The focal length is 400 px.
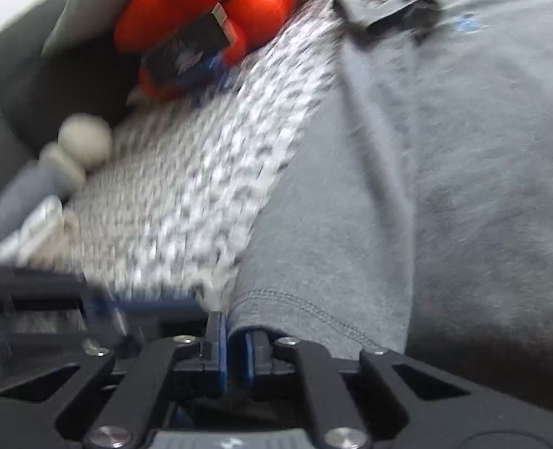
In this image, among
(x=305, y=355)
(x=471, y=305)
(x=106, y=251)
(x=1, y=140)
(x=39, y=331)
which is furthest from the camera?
(x=1, y=140)

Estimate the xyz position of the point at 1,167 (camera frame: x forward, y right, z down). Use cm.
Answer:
(66.0, -54.2, -11.7)

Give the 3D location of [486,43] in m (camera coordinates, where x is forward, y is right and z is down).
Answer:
(0.301, 0.195, -0.161)

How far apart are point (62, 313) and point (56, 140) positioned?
0.710 meters

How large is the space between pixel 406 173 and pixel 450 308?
0.330 feet

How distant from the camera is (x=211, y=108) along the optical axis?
0.592 m

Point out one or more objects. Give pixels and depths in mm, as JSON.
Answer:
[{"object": "shirt", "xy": [495, 163], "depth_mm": 215}, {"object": "white plush", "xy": [78, 147], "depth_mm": 645}]

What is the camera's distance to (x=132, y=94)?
2.645 ft

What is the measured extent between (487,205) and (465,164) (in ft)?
0.127

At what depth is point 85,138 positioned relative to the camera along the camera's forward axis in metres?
0.651

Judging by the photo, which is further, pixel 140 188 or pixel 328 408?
pixel 140 188

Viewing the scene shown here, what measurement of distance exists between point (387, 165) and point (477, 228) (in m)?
0.071

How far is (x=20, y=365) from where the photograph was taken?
0.113 meters

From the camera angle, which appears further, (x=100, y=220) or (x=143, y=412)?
(x=100, y=220)

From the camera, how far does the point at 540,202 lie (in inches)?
7.13

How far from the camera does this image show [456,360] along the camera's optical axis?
0.552 feet

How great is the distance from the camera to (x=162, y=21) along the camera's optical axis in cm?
60.8

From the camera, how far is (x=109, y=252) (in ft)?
1.493
